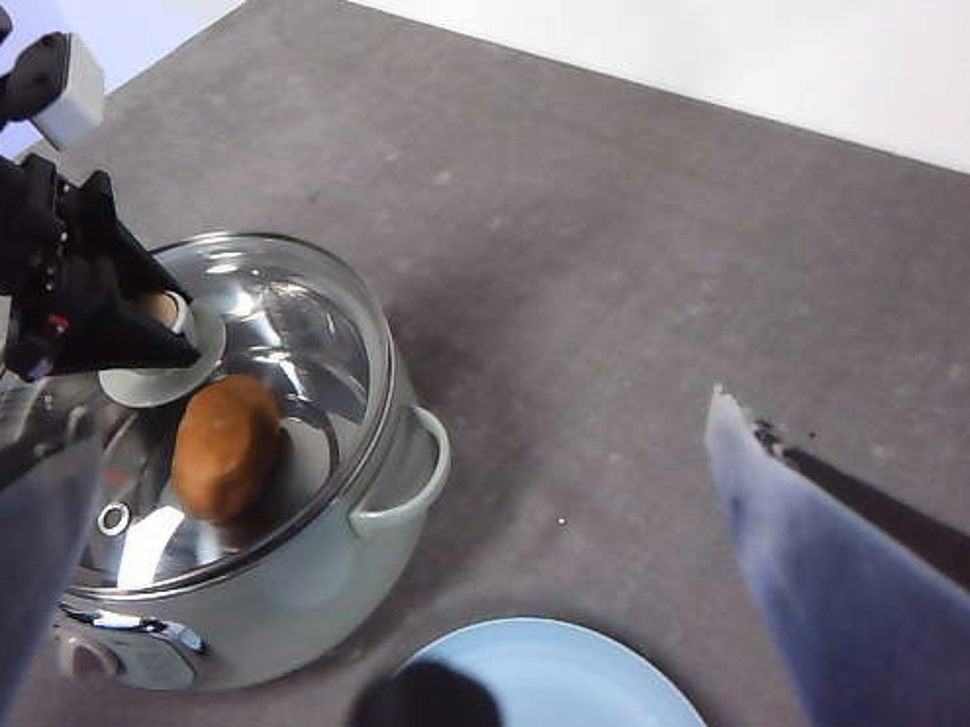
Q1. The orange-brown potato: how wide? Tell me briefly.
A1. Around 6.5 cm across.

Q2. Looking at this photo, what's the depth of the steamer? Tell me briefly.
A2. Estimated at 45.5 cm.

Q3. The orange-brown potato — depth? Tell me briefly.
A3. Maybe 50.9 cm.

